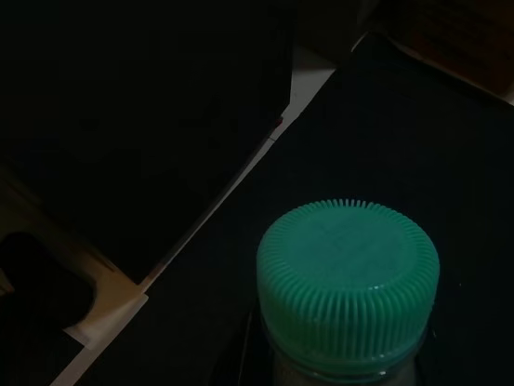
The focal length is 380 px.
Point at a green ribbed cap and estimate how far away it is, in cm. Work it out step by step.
Location: (348, 269)
Opposite edges: (258, 287), (435, 287)
Size in the image = 435 - 258 = 177 px
Real size: about 3.1 cm
Depth = focal length * real size / size in the image = 380 * 3.1 / 177 = 6.7 cm
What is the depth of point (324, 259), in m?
0.066
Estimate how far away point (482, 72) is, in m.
0.820
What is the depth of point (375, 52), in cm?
84.4
